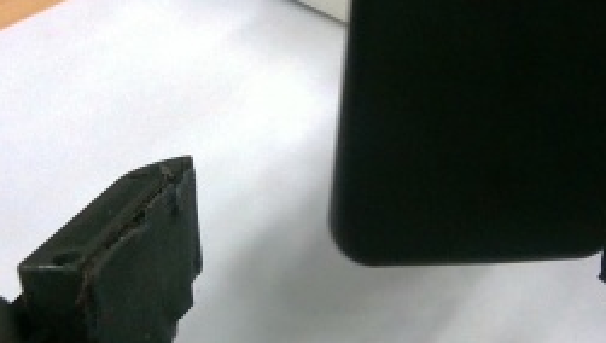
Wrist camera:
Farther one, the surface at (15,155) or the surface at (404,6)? The surface at (15,155) is further away.
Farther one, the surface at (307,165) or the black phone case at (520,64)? The surface at (307,165) is further away.
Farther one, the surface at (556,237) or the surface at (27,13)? The surface at (27,13) is further away.
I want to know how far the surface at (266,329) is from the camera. It's roughly 213 mm from the lens.
